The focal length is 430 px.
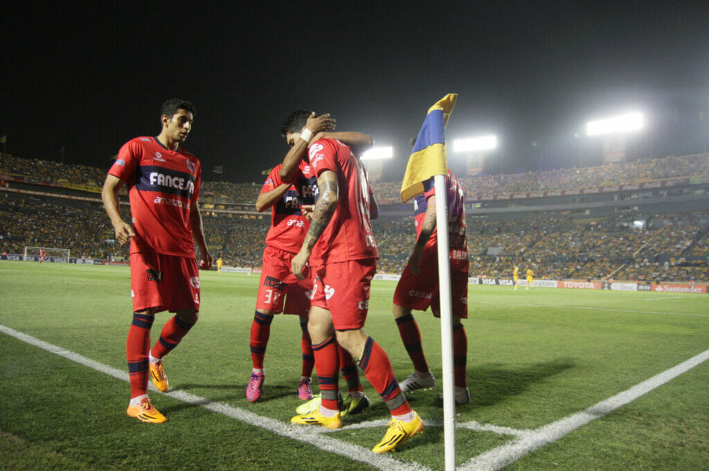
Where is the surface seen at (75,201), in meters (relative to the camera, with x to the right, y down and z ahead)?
(-38.06, -4.68, 59.00)

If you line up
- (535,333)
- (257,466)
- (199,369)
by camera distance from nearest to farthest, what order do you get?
(257,466), (199,369), (535,333)

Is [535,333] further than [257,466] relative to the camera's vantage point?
Yes

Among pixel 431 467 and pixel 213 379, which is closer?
pixel 431 467

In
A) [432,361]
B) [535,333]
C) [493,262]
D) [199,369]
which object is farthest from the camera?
[493,262]

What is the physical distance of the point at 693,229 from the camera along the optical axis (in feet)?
126

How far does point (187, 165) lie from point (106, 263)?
4858 cm

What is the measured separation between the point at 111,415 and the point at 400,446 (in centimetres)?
188

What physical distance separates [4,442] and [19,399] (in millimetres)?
845

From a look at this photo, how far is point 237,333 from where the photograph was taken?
6.57 meters

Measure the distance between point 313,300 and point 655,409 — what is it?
2.75m

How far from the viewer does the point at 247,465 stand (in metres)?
2.15

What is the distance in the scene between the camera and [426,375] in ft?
12.1

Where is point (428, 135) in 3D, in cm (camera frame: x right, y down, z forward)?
(39, -53, 227)

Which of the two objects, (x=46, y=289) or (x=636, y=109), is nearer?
(x=46, y=289)

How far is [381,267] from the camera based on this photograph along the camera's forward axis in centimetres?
4841

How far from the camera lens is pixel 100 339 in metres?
5.41

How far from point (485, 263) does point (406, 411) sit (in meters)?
43.9

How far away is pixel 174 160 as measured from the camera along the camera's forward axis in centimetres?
351

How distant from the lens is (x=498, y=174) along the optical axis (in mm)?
56938

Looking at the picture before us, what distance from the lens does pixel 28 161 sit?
57.1 m

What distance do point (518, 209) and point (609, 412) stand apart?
54100 mm

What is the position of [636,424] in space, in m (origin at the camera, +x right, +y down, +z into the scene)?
(1.92, 1.29, 2.94)
